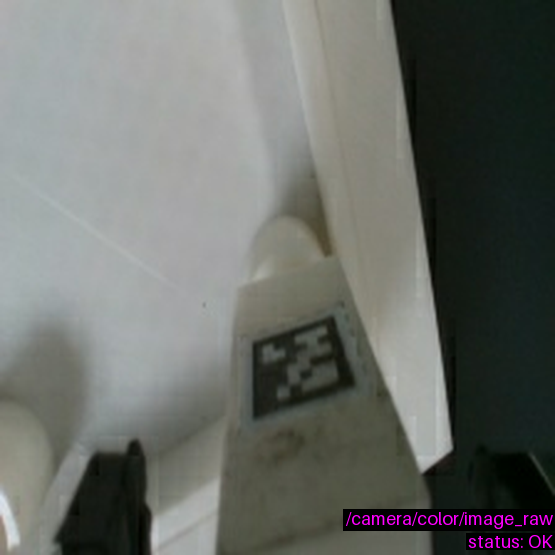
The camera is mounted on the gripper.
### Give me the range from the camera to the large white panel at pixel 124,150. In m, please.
0.136 metres

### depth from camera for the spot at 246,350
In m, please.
0.092 metres

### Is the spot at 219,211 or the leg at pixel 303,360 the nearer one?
the leg at pixel 303,360

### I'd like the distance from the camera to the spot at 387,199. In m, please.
0.122 metres

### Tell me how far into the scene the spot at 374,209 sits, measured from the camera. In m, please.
0.123 metres

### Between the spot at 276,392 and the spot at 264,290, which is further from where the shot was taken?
the spot at 264,290

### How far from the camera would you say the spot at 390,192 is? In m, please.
0.122 metres

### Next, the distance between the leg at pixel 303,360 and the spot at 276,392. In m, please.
0.008 metres

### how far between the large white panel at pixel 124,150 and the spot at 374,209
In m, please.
0.086 metres

